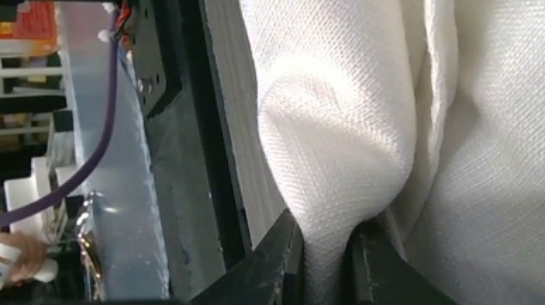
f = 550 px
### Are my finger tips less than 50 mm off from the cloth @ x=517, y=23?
no

